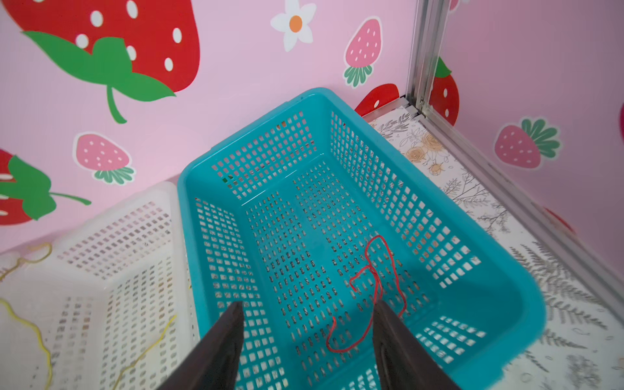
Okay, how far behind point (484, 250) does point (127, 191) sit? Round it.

21 cm

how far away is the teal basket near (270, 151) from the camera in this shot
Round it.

37 cm

